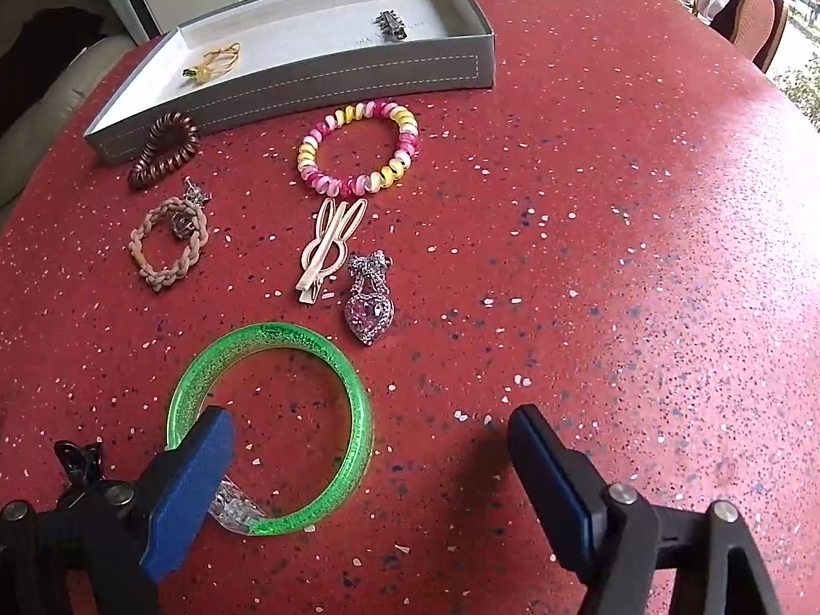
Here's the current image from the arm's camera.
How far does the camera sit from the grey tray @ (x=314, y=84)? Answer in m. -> I'd say 0.214 m.
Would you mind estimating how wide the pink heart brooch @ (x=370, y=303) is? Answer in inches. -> I'd put it at 0.6 in.
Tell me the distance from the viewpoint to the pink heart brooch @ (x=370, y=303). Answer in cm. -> Close to 14.6 cm.
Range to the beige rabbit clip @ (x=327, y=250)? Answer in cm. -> It's roughly 16.8 cm from the lens.
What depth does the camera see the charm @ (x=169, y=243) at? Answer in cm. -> Depth: 19.8 cm.
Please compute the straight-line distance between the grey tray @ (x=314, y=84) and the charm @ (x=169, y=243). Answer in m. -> It's about 0.124 m.
